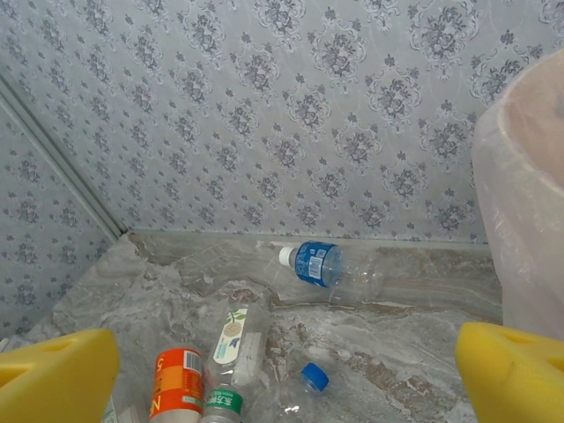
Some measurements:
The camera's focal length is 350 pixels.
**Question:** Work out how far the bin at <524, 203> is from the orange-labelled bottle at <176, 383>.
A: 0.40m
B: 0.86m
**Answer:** A

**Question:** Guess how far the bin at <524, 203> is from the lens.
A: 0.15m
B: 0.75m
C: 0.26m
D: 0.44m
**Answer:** A

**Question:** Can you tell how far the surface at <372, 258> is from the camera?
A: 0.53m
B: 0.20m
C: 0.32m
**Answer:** A

